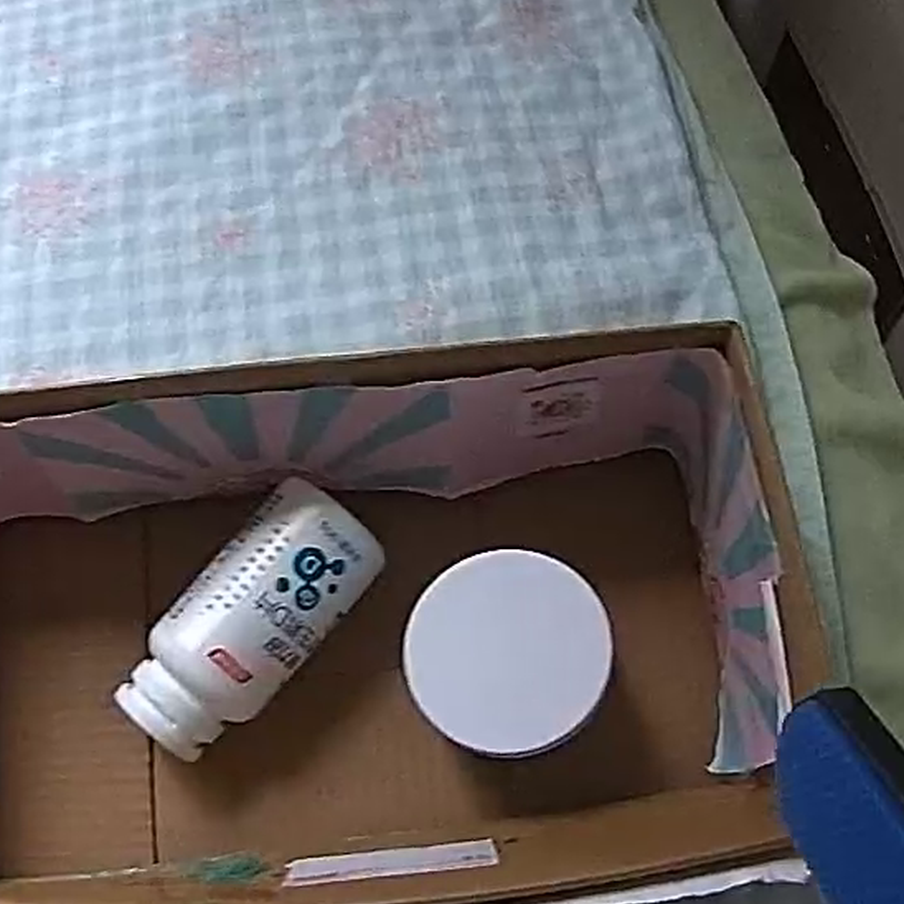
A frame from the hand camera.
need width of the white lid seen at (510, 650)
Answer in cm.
Roughly 6.9 cm.

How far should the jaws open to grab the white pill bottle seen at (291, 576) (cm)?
Maybe 4.8 cm.

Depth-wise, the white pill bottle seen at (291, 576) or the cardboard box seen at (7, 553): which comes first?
The white pill bottle is the nearer one.

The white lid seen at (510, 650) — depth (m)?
Somewhere near 0.325 m.

